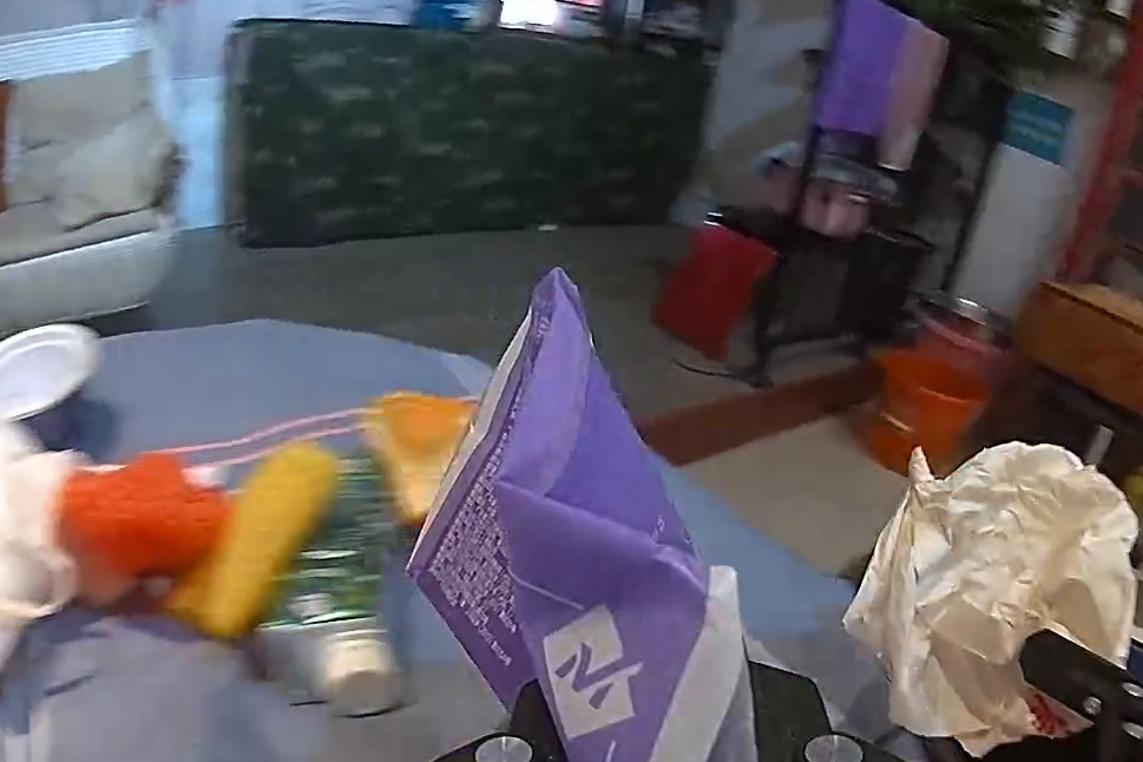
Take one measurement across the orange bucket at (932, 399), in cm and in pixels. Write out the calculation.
Real size ≈ 24.7 cm
Edges: (875, 401), (968, 426)
Apparent size = √((968 - 875)² + (426 - 401)²) = 96 px
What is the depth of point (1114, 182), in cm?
169.9
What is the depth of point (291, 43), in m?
1.730
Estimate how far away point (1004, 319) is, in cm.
206.4
